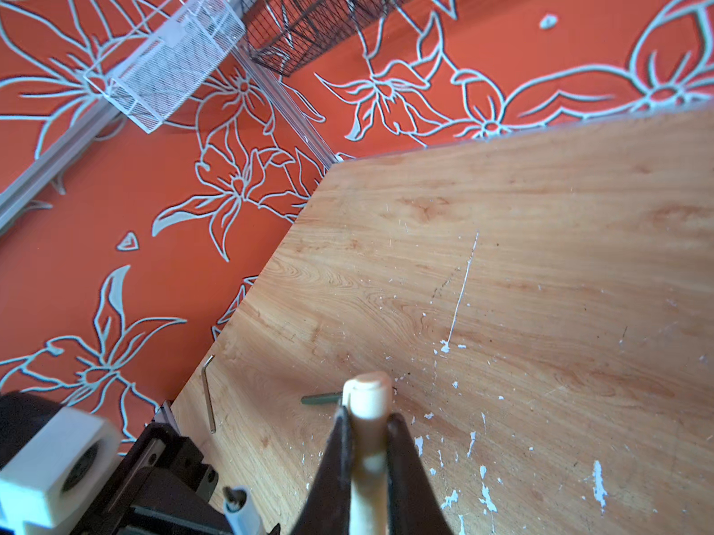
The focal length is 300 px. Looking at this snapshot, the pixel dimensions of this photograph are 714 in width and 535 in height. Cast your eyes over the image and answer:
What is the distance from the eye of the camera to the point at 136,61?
495 mm

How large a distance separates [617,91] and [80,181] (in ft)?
3.012

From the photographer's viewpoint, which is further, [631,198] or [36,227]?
[36,227]

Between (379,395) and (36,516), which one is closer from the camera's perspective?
(379,395)

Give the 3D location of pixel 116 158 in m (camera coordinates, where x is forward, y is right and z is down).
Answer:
(0.623, -0.485, -0.209)

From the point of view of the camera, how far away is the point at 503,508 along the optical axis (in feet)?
0.864

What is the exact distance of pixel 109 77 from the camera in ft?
1.966

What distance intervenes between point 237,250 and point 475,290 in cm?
62.7

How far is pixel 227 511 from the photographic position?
0.123 meters

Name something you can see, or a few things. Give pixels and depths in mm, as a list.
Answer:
- tan cap [365,398]: 91 mm

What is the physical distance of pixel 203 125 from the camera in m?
0.713

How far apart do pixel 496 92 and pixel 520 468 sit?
0.509m

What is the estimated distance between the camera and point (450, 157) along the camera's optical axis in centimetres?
57.2

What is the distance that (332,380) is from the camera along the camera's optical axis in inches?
18.03

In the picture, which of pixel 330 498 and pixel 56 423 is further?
pixel 56 423

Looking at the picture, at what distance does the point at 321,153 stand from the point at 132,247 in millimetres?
526

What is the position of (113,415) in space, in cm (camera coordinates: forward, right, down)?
(67.9, -52.2, 29.8)

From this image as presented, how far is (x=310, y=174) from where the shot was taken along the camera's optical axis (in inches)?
35.76
